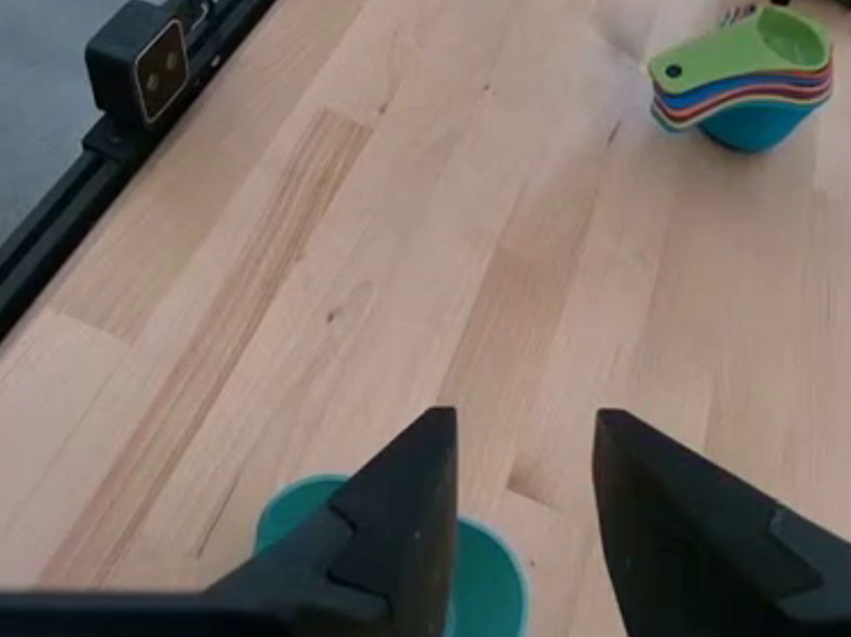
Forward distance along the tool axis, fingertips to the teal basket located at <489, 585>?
5.5 inches
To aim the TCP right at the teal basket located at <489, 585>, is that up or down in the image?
Down
